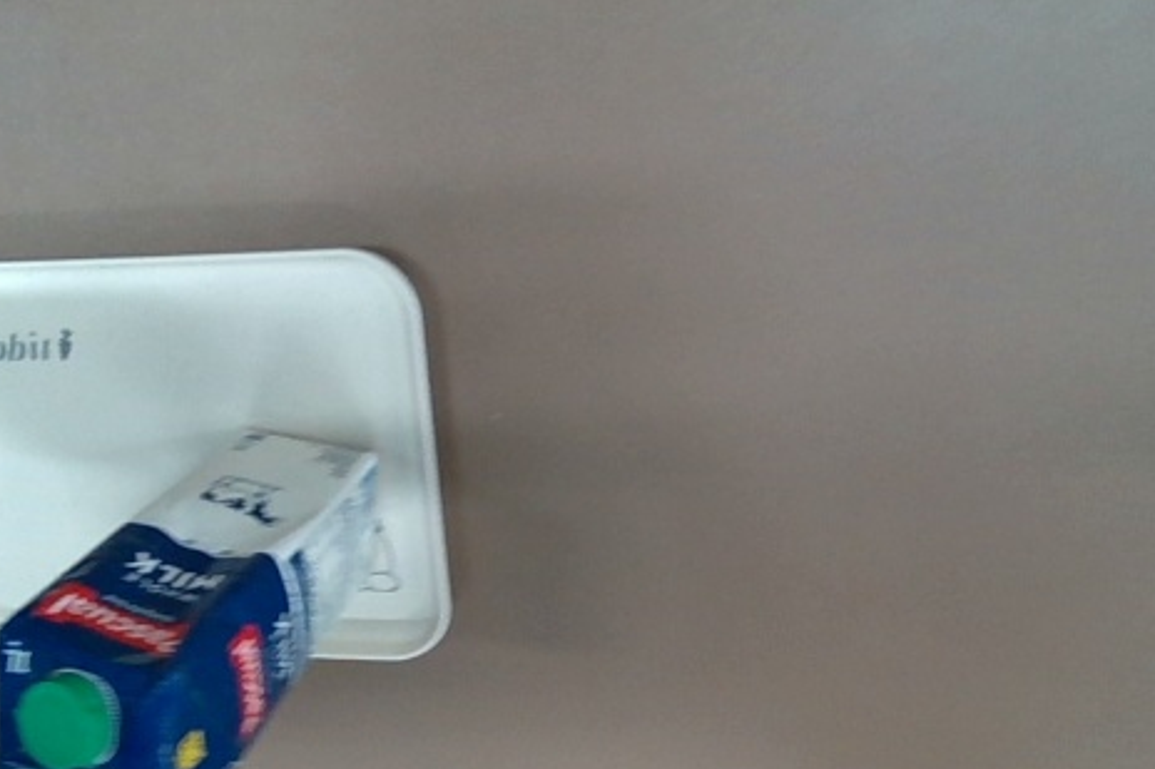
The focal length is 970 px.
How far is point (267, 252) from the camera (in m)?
0.456
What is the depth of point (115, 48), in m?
0.438
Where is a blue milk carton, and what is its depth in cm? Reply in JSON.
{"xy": [140, 673], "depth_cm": 32.1}
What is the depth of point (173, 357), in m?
0.487
